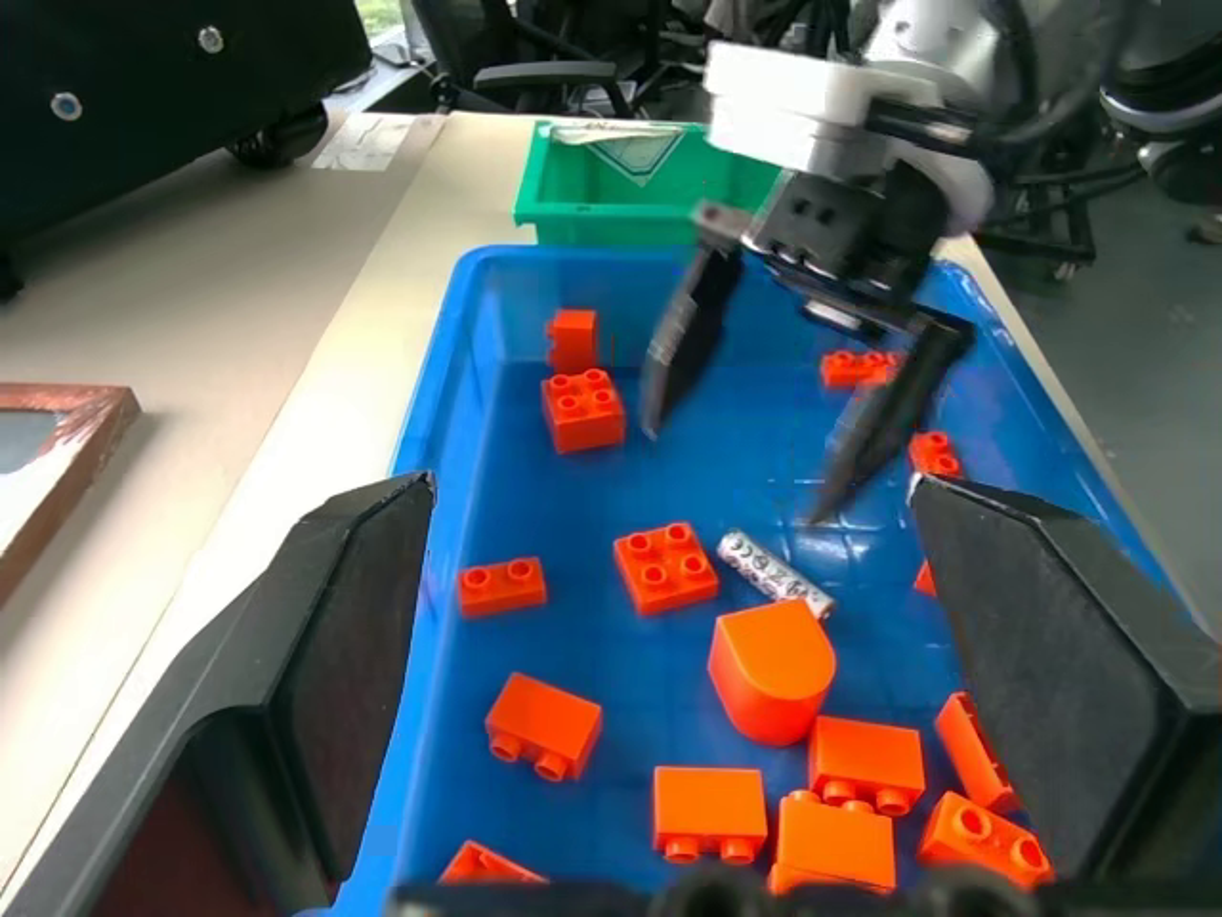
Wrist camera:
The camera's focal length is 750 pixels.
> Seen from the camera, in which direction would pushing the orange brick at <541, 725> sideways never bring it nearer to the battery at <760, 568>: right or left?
Left.
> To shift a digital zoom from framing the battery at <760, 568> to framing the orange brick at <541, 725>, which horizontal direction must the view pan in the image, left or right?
Left.
